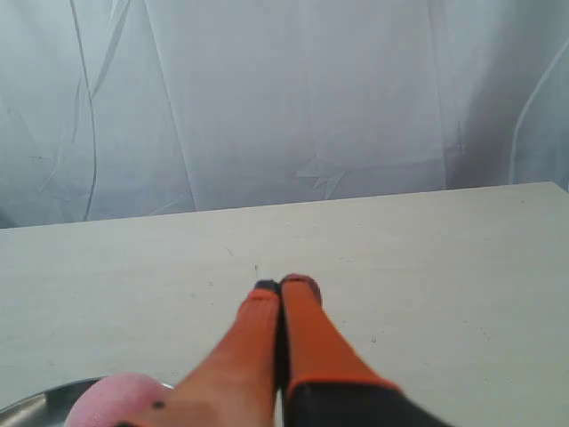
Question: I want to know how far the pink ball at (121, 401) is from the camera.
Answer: 30.1 centimeters

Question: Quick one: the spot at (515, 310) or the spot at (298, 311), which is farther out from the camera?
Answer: the spot at (515, 310)

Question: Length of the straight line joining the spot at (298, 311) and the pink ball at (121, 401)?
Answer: 26.2 centimeters

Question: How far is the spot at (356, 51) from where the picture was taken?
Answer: 77.2 centimeters

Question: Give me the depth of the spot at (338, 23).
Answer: 75.5 centimeters

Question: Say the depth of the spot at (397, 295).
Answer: 49.3 centimeters

